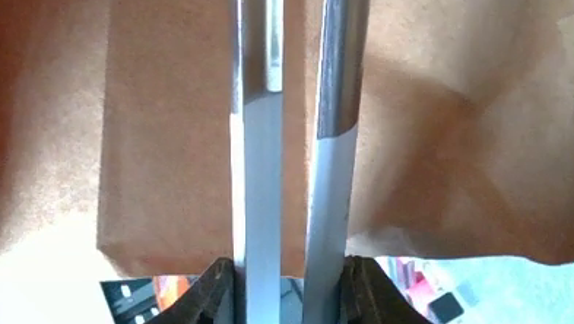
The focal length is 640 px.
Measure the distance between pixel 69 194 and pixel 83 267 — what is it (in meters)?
0.02

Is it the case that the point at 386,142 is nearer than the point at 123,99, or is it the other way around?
the point at 386,142

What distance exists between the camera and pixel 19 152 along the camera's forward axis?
0.581ft

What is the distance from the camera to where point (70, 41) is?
16.9 centimetres

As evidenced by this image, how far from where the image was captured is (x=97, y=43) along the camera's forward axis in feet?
0.54

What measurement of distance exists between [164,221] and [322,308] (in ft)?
0.18

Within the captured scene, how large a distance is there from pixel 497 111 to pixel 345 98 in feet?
0.14

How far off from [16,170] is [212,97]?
62 millimetres

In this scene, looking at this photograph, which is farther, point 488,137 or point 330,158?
point 488,137

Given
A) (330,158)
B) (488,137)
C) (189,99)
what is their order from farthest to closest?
1. (189,99)
2. (488,137)
3. (330,158)

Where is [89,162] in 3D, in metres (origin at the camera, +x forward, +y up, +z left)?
(0.169, 0.000, 0.051)

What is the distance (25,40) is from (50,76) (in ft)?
0.04

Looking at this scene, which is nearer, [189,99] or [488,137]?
[488,137]

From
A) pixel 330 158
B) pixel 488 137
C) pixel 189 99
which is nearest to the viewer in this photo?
pixel 330 158

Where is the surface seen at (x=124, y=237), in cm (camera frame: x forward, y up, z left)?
(16.9, -2.0, 4.2)

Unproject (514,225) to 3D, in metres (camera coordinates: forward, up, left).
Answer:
(0.140, -0.014, -0.052)

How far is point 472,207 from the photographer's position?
0.466 ft

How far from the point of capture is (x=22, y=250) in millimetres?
174

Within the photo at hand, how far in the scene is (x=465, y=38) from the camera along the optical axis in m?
0.14

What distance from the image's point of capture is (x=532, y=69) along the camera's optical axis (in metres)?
0.13

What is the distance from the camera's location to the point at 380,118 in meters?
0.14

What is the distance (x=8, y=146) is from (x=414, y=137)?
0.11 metres

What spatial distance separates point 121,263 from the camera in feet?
0.55
